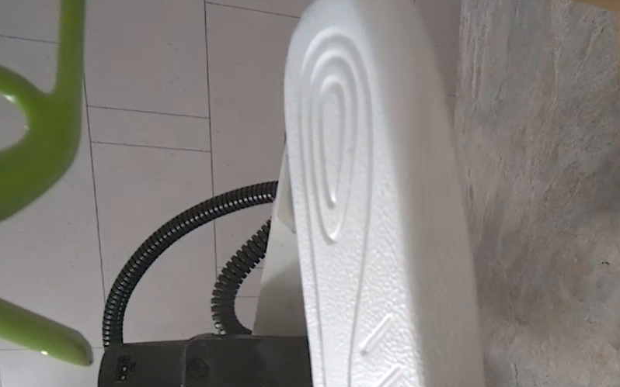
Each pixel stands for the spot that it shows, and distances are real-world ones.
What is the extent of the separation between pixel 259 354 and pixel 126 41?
1.941 feet

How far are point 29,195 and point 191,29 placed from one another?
642mm

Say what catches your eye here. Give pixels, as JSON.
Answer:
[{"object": "insole", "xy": [391, 308]}]

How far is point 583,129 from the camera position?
0.40 m

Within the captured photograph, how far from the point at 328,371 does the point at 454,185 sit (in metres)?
0.06

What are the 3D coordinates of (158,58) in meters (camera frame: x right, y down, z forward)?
(-0.166, -0.139, 0.750)

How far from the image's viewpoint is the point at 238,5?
0.75 meters

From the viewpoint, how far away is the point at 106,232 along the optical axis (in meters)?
0.76

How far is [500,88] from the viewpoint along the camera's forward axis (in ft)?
1.84

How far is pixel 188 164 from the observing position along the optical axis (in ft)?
2.48

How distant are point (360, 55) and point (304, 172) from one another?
3.6 cm

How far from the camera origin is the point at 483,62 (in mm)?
615

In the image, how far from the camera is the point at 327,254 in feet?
0.42

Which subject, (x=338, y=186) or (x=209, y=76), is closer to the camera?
(x=338, y=186)

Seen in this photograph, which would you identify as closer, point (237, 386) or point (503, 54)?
point (237, 386)

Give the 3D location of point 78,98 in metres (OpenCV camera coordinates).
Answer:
(-0.047, -0.017, 0.140)

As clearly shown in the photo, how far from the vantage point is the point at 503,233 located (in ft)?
1.74
